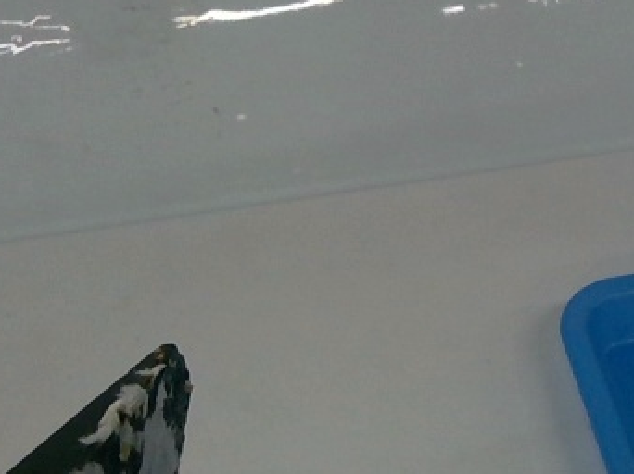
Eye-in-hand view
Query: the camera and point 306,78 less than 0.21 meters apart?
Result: no
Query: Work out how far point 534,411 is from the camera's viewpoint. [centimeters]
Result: 38.0 centimeters
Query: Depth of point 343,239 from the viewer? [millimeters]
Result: 512 millimeters
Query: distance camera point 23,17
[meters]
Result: 0.526 meters
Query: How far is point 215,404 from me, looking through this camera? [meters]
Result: 0.431 meters
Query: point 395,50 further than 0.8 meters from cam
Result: no
